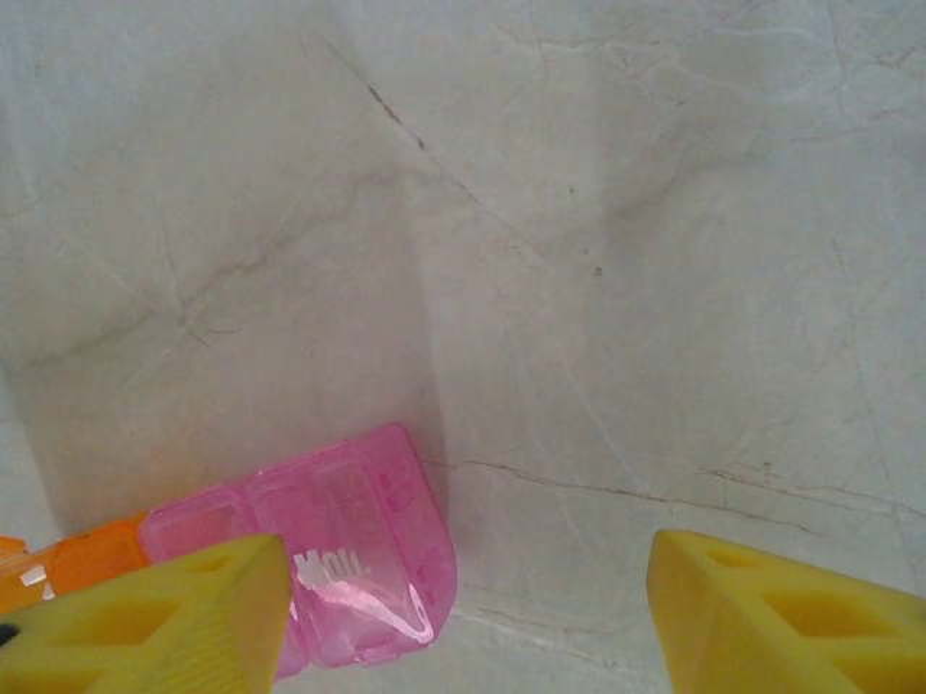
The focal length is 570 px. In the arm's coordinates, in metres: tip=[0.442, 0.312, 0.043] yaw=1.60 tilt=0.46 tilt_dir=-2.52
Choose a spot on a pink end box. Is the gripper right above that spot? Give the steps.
Pink end box: at (355, 550)
Going straight down, the gripper lands at: (496, 510)
Gap right in the picture ≈ -0.022 m
Gap up in the picture ≈ -0.002 m
Picture right, in the arm's axes = (cos(yaw), sin(yaw)) = (cos(1.60), sin(1.60)) = (-0.029, 1.000)
Picture up, in the arm's axes = (-sin(yaw), cos(yaw)) = (-1.000, -0.029)
Move = gap right × picture right + gap up × picture up = -0.022 × (-0.029, 1.000) + (-0.002) × (-1.000, -0.029) = (0.003, -0.022) m
New position = tip + move = (0.442, 0.312) + (0.003, -0.022) = (0.445, 0.290) m
Length of the move = √(0.003² + (-0.022)²) = 0.022 m
Lined up (within 0.02 m)? 0.022 ≥ 0.02, so no
